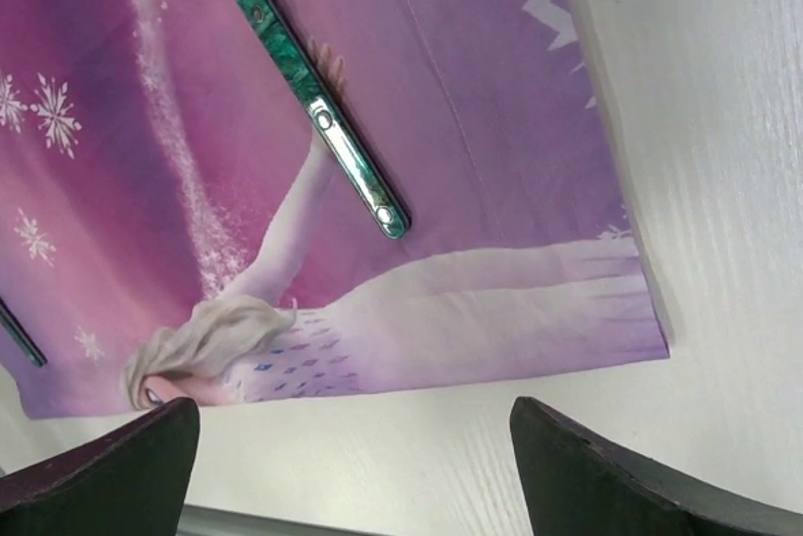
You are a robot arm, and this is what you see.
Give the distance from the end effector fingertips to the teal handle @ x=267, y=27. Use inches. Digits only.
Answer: 6.1
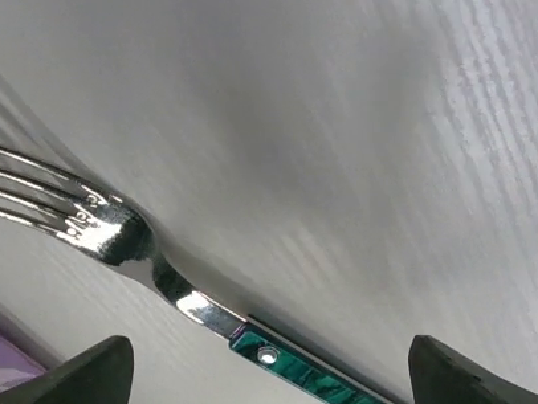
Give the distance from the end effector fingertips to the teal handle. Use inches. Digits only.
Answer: 0.9
